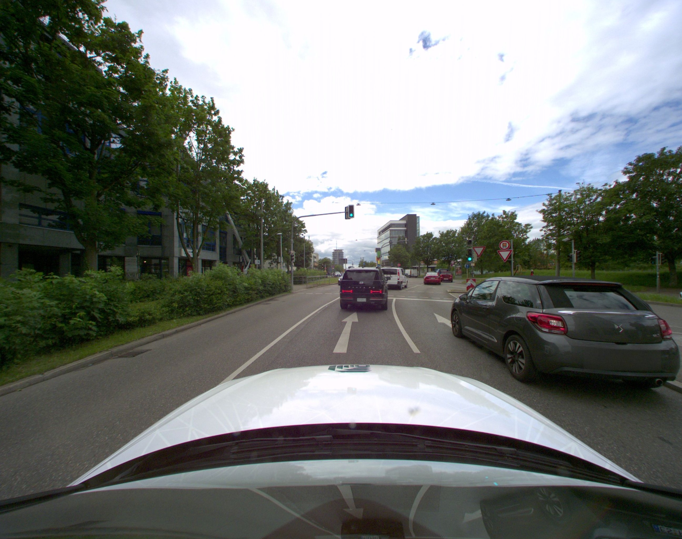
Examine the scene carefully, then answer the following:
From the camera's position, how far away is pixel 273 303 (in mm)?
12845

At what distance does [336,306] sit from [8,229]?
15.4 m

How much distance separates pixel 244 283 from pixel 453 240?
1742 inches

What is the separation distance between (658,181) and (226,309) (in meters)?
36.5

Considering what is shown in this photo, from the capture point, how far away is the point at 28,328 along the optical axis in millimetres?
4337

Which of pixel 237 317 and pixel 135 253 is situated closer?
pixel 237 317

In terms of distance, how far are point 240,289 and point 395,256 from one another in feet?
212

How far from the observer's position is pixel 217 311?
1012cm

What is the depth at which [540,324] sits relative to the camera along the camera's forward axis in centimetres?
326

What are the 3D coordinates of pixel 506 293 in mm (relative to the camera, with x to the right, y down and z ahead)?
(2603, 413, 4132)

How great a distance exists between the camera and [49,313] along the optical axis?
15.3ft

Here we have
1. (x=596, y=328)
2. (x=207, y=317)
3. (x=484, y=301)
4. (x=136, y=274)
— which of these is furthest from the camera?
(x=136, y=274)

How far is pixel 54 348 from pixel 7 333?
4.56ft

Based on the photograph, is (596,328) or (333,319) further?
(333,319)

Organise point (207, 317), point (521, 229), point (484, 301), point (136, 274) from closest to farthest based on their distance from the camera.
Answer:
1. point (484, 301)
2. point (207, 317)
3. point (136, 274)
4. point (521, 229)

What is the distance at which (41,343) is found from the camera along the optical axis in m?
4.84

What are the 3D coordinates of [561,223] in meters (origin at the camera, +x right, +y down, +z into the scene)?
(22.45, -4.63, 26.57)

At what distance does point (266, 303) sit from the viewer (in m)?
13.2

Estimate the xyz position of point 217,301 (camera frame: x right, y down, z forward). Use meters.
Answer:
(-4.83, 1.24, 9.62)

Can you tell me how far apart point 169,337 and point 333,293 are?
11.6 m

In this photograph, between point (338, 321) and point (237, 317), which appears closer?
point (338, 321)

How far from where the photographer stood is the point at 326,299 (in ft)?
46.9

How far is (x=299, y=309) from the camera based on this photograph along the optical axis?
10.5 metres
